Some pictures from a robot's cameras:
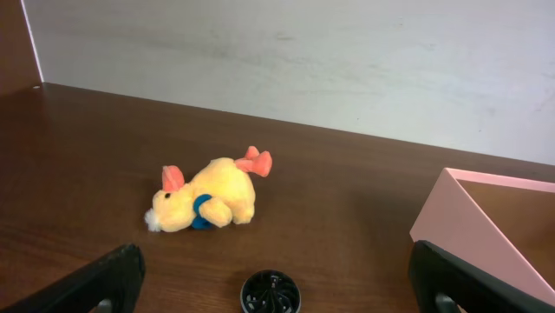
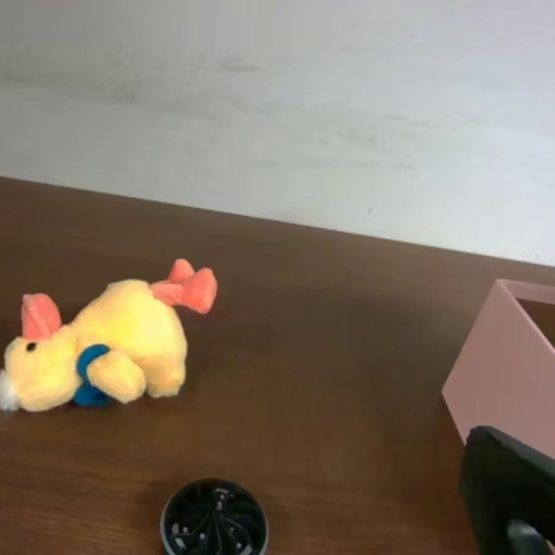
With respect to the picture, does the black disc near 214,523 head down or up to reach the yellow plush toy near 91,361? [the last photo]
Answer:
up
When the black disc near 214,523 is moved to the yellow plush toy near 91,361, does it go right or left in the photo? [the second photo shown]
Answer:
left
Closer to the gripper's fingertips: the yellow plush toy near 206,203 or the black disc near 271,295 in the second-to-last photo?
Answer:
the black disc
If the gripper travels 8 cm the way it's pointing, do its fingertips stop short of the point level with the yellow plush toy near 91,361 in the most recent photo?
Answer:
yes
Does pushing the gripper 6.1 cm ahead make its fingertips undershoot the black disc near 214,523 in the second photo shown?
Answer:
yes
